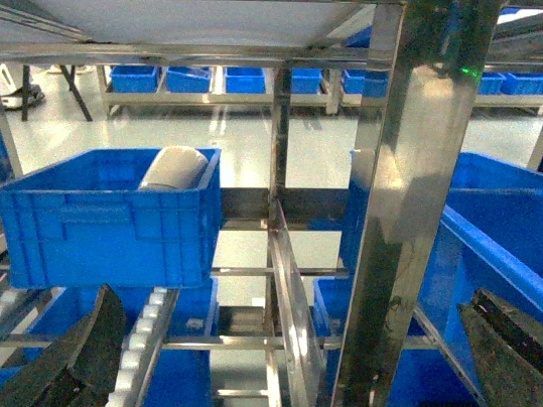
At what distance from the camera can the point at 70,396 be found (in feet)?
0.23

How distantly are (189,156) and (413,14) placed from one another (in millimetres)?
791

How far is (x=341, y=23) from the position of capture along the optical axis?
0.853 ft

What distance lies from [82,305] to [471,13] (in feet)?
4.24

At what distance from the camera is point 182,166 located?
0.89 meters

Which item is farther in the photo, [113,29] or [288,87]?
[288,87]

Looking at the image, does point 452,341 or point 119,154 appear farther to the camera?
point 119,154

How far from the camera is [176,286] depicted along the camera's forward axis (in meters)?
0.64

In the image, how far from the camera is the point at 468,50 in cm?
16.6

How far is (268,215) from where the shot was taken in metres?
1.04

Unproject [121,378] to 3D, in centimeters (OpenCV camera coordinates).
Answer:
(-17.6, 20.6, 46.3)

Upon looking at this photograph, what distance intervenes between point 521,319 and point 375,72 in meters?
0.13

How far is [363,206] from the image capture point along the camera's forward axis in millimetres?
202

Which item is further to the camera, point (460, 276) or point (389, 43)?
point (460, 276)

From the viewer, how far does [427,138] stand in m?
0.18

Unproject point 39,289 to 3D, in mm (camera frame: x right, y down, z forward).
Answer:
(-405, 151, 690)

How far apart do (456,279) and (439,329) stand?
3.62 inches
